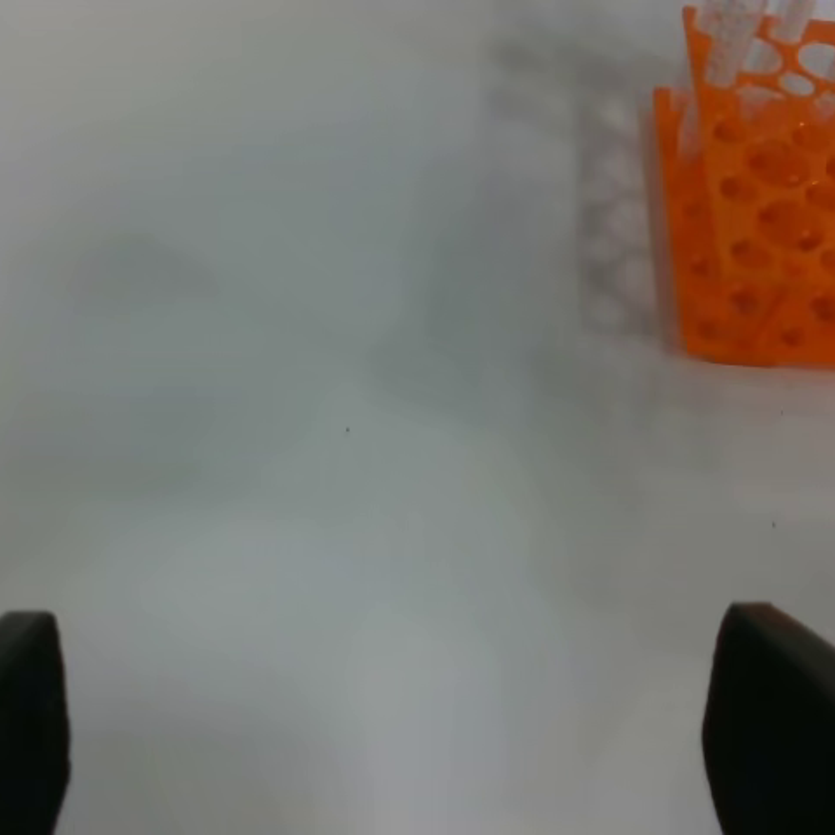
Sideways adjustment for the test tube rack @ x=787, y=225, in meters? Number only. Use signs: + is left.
-0.180
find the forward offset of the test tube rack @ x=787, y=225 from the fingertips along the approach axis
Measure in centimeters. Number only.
34.7
